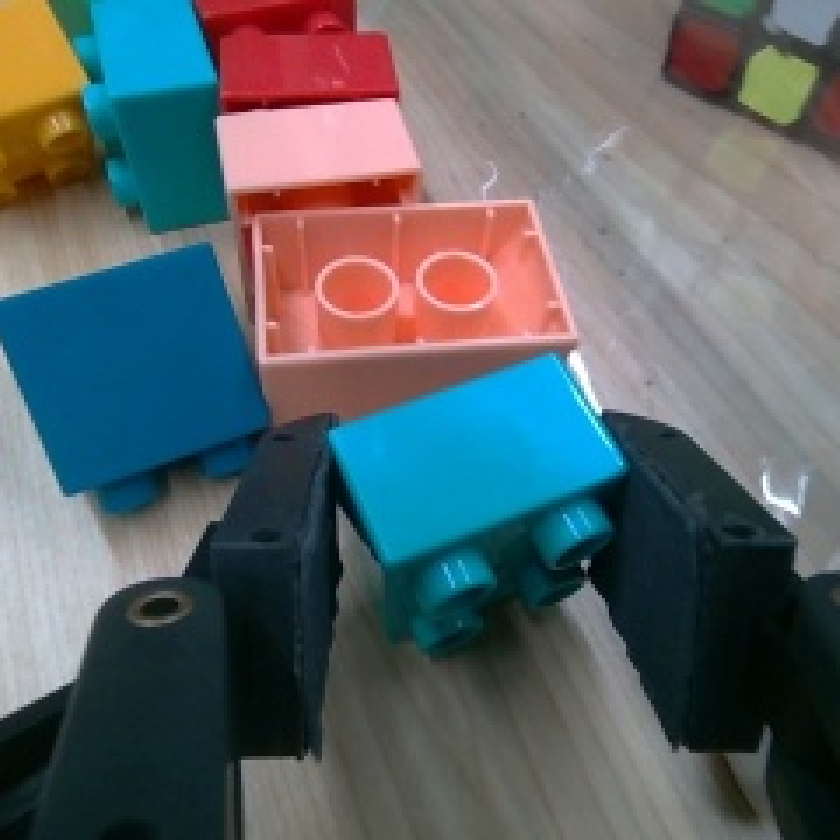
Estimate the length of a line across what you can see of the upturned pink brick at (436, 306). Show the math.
Physical size: about 4.8 cm
Edges: (252, 316), (566, 299)
Size in the image = sqrt((566 - 252)^2 + (316 - 299)^2) = 314 px
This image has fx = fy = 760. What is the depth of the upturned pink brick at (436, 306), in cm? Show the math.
Depth = focal length * physical size / size in the image = 760 * 4.8 / 314 = 11.6 cm
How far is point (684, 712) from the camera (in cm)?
7.4
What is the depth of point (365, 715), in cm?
10.7
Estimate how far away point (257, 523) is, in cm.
7.2
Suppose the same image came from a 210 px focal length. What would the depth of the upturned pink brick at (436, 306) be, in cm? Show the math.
Depth = focal length * physical size / size in the image = 210 * 4.8 / 314 = 3.2 cm
